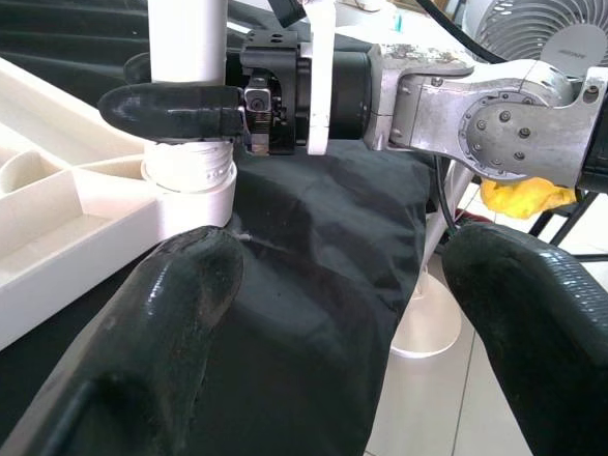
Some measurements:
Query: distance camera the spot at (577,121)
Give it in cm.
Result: About 18.9 centimetres from the camera.
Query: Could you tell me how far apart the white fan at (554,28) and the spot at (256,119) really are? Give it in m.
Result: Close to 0.409 metres.
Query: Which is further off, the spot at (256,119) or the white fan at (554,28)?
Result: The white fan at (554,28), it's more distant.
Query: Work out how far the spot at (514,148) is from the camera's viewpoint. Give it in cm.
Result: Approximately 20.5 centimetres.
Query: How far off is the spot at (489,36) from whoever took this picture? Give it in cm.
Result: Its depth is about 47.6 centimetres.
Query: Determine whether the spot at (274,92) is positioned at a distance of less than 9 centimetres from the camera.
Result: No.
